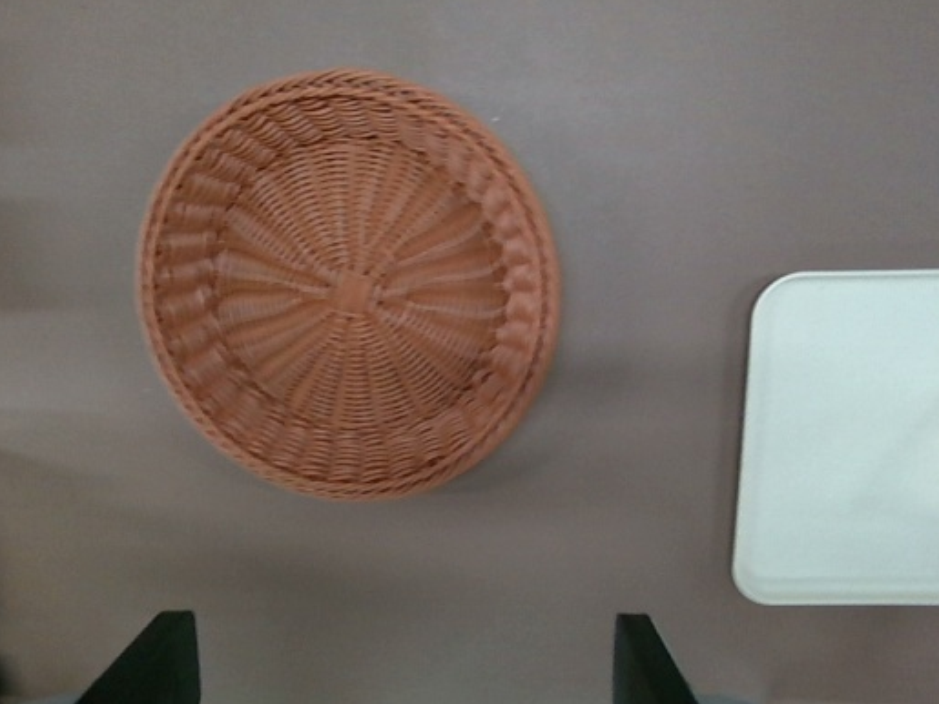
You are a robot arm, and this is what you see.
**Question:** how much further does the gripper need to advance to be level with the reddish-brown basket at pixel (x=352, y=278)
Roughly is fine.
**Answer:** Approximately 38 cm

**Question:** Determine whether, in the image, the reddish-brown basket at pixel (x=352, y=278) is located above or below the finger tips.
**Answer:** Above

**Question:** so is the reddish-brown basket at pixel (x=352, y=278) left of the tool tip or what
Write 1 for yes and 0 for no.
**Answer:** 1

